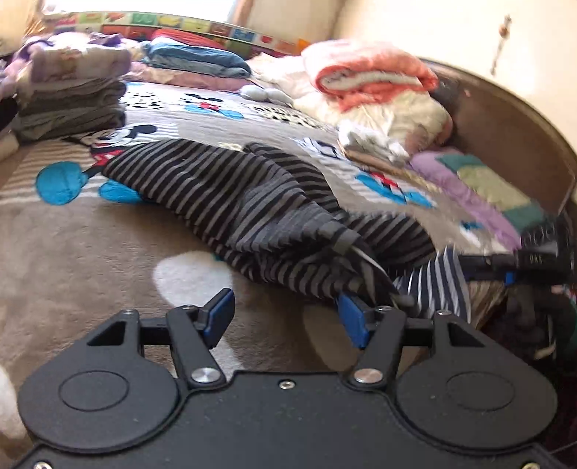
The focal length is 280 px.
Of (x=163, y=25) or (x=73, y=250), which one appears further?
(x=163, y=25)

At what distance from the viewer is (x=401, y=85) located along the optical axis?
3.281 ft

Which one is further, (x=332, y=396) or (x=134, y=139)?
(x=134, y=139)

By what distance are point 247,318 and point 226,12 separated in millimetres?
2039

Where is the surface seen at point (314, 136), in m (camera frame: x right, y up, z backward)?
(0.078, 0.297, -0.800)

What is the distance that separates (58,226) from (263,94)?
114.1 cm

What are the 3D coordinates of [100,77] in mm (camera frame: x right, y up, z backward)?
(-338, 281, -346)

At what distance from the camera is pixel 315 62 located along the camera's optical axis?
1.054 meters

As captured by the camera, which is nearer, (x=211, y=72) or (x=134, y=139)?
(x=134, y=139)

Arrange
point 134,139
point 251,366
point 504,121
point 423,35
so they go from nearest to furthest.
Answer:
point 251,366
point 134,139
point 504,121
point 423,35

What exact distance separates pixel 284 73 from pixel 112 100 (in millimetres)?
1138

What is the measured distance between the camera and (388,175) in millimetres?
705

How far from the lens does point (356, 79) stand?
1.002 m

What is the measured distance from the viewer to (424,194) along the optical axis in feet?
2.226

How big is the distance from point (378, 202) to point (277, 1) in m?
1.837

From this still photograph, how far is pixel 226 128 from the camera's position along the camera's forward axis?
0.606 metres

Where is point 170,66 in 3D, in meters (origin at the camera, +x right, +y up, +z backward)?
(-0.562, 0.801, -1.044)

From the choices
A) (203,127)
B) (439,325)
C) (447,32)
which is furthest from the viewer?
(447,32)

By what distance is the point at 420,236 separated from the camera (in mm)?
211

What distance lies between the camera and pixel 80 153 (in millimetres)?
324

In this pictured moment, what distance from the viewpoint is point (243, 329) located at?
0.196 m

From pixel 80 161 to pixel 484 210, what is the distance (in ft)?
3.330

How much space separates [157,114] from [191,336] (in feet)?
2.204
